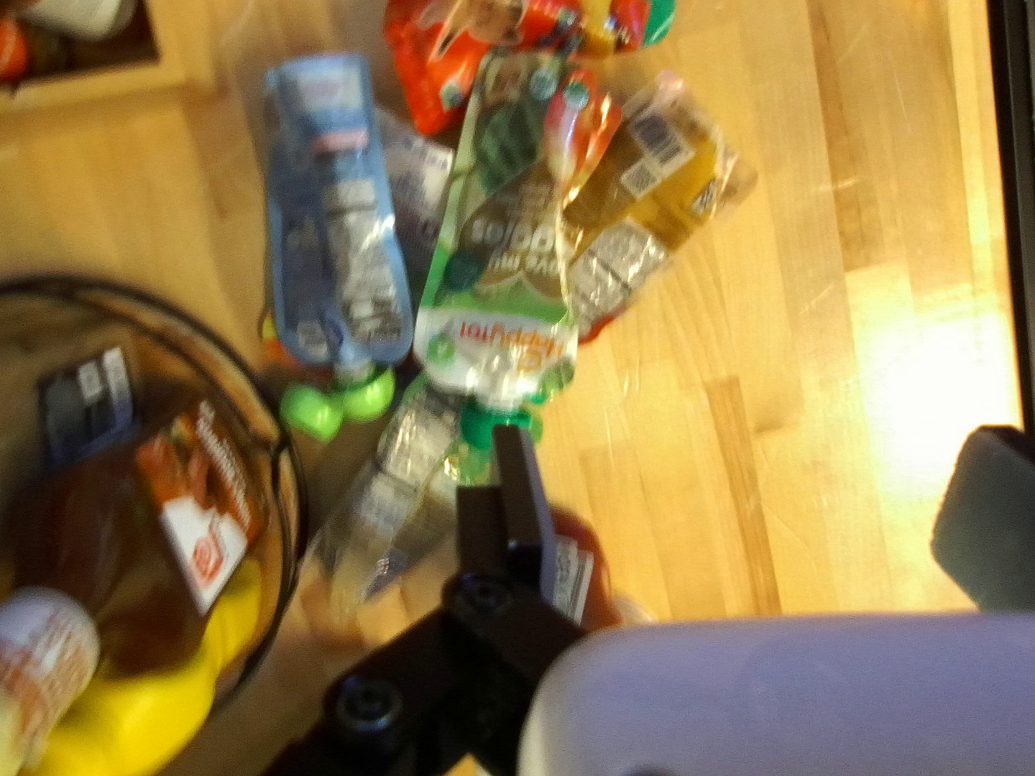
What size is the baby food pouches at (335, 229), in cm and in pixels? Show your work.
Physical size ≈ 15.6 cm
Edges: (323, 55), (350, 419)
Apparent size = sqrt((350 - 323)^2 + (419 - 55)^2) = 365 px
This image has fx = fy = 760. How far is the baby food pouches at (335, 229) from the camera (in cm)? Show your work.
Depth = focal length * physical size / apparent size = 760 * 15.6 / 365 = 32.5 cm
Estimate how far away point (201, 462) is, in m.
0.316
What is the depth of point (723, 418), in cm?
37.8
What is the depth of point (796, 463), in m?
0.381
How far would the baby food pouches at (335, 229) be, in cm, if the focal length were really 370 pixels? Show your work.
Depth = focal length * physical size / apparent size = 370 * 15.6 / 365 = 15.8 cm
